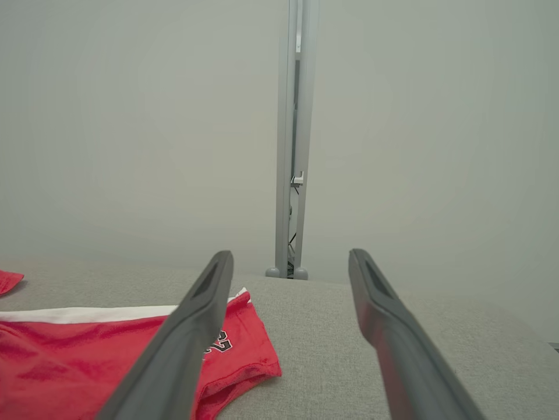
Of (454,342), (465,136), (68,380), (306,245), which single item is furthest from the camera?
(306,245)

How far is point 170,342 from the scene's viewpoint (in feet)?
0.229

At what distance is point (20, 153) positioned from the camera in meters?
0.730

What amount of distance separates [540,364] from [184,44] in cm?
80.4

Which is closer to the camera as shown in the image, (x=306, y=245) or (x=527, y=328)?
(x=527, y=328)

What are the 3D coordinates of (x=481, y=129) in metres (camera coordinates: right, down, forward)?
(0.436, -0.174, 0.602)

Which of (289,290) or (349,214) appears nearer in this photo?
(289,290)

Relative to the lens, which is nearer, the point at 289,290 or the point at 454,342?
the point at 454,342

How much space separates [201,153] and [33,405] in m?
0.570

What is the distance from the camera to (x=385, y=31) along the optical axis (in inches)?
22.71

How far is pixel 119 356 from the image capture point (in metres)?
0.266

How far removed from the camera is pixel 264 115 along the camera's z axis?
65.9 centimetres

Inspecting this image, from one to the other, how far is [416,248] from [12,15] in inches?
43.01

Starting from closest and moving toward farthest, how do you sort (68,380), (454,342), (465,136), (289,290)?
(68,380) < (454,342) < (289,290) < (465,136)

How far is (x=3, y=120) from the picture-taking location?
705mm

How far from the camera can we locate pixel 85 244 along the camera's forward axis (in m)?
0.793

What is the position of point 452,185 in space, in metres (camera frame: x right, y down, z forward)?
(0.395, -0.057, 0.646)

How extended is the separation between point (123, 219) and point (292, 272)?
1.541 feet

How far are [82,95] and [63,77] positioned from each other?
5.8 centimetres

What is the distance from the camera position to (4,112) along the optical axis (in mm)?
699

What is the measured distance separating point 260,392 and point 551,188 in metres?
0.750

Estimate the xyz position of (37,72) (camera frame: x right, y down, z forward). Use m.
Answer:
(-0.570, -0.325, 0.664)

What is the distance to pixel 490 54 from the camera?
558mm
